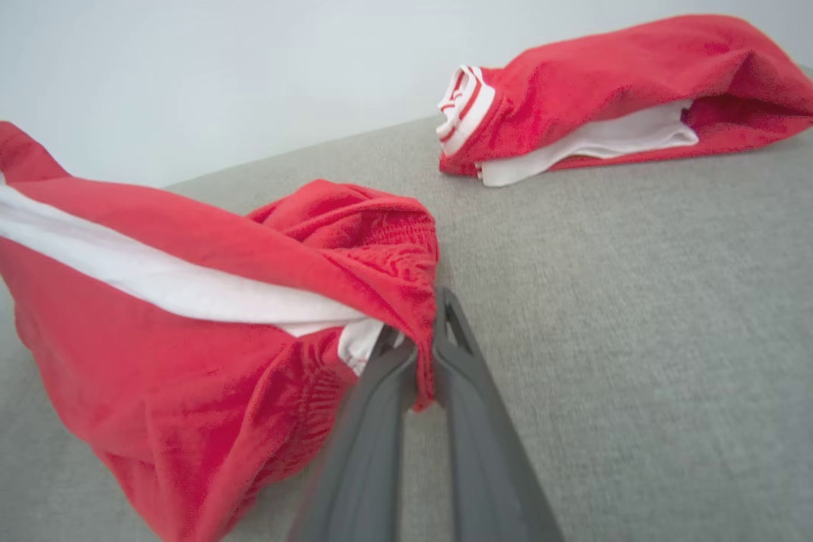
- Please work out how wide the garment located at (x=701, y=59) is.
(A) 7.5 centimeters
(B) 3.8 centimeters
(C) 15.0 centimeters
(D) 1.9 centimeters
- A
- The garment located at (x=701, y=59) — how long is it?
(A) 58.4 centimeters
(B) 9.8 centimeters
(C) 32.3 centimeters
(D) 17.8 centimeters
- D
